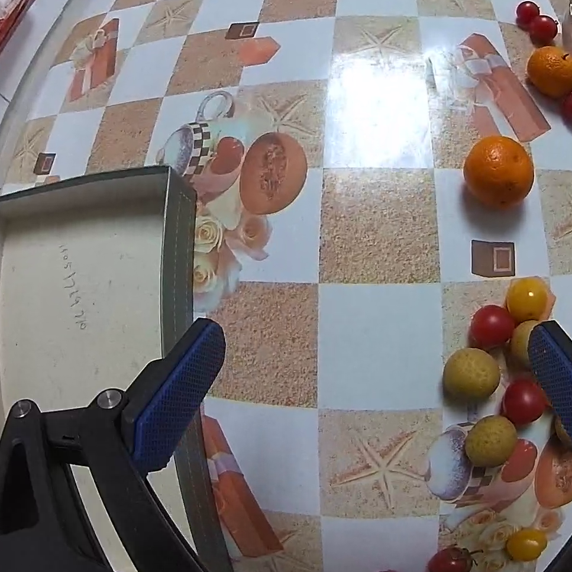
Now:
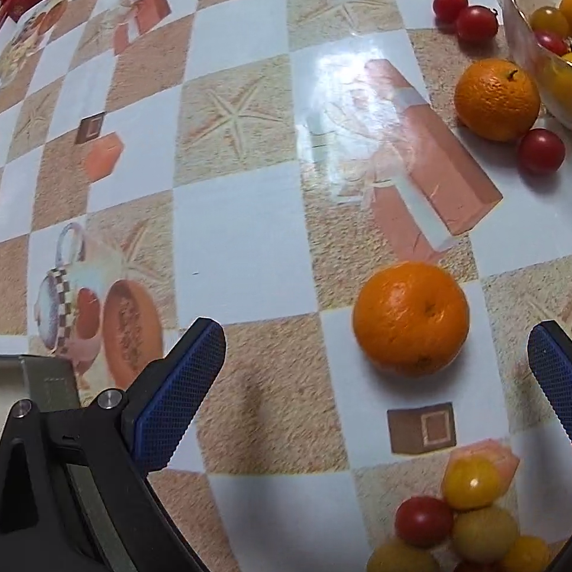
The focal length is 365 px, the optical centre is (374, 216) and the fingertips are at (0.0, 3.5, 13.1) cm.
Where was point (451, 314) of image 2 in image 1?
[526, 165]
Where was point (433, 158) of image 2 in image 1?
[511, 97]
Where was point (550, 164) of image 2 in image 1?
out of view
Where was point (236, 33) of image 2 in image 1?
out of view
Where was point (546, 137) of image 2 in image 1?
out of view
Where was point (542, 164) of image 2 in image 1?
out of view
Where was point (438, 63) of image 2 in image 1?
[516, 45]
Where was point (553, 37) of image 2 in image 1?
out of view
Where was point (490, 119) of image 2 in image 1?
[550, 78]
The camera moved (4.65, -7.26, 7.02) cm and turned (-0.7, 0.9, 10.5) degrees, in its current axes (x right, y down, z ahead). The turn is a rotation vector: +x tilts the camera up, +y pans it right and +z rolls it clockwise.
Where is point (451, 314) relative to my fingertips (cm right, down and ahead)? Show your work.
Match in image 1: (526, 165)
Lens distortion: small
Corrected for the turn = (526, 165) rotated by (0.7, -0.9, -10.5) degrees = (508, 135)
Disparity in y = 135 - 314 = -179 px
Pixels from centre = 135 - 216 = -81 px
Depth = (focal length · move down - pixels from centre · move ahead) / disparity = (365 · (-7.26) - (-81) · 7.02) / (-179) = (-2649.9 - (-568.62)) / (-179) = -2081.28 / (-179) = 11.6 cm
Right of the camera = (x - centre x) · depth / focal length = (451 - 374) · 11.6 / 365 = 2.4 cm
Down from the camera = (y - centre y) · depth / focal length = (314 - 216) · 11.6 / 365 = 3.1 cm
From the fingertips = (right, down, depth) - fingertips = (2.4, 3.1, 11.6) - (0.0, 3.5, 13.1) = (2.4, -0.4, -1.5) cm
Would closing now pinch that exact spot? maybe
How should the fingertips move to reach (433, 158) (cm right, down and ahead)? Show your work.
Match in image 1: (511, 97)
Lens distortion: too large to triangulate
Depth by eye ≈ 15.3 cm
Right of the camera = (x - centre x) · depth / focal length = (433 - 374) · 15.3 / 365 = 2.5 cm
Down from the camera = (y - centre y) · depth / focal length = (158 - 216) · 15.3 / 365 = -2.4 cm
From the fingertips = (right, down, depth) - fingertips = (2.5, -2.4, 15.3) - (0.0, 3.5, 13.1) = (2.5, -5.9, 2.2) cm
Would closing now pinch that exact spot? no
